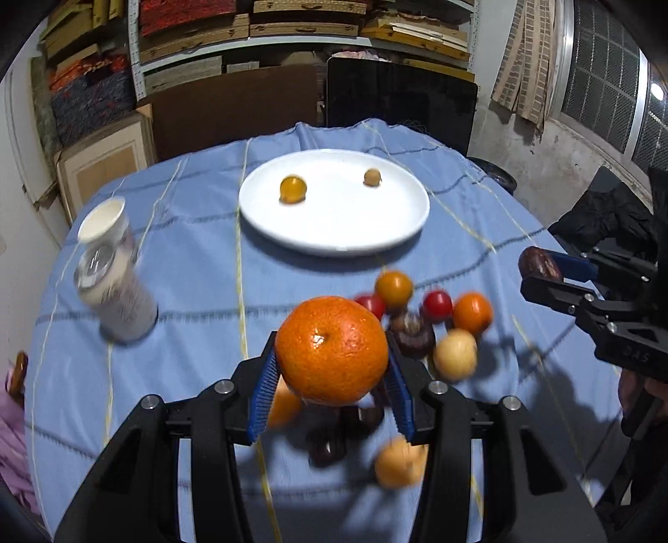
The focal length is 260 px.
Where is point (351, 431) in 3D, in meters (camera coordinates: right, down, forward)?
(0.015, 0.110, 0.157)

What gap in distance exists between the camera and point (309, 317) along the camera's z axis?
98 millimetres

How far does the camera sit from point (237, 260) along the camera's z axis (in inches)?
11.00

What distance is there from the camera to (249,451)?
0.511ft

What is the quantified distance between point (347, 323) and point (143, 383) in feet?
0.71

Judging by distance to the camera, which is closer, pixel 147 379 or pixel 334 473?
pixel 334 473

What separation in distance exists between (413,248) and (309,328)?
0.810 feet

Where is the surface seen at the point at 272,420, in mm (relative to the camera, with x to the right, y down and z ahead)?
(-41, 104, 160)

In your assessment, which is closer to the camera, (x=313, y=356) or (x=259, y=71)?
(x=313, y=356)

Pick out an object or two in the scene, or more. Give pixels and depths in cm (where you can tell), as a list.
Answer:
- blue checked tablecloth (200, 267): 27.0 cm
- smaller tan fruit (372, 178): 37.5 cm
- small orange fruit (293, 189): 32.8 cm
- can (115, 293): 16.2 cm
- white plate (335, 239)
- large mandarin (332, 348): 8.9 cm

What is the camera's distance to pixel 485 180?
0.43 metres

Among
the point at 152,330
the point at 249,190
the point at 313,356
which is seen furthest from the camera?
the point at 249,190

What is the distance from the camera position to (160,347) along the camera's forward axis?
20.5 centimetres

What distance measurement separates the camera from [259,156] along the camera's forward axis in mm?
466

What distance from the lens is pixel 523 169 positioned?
1.14 m

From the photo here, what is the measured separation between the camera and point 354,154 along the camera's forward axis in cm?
41.1

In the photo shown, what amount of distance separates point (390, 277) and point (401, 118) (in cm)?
131.2

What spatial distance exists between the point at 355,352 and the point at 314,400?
25mm
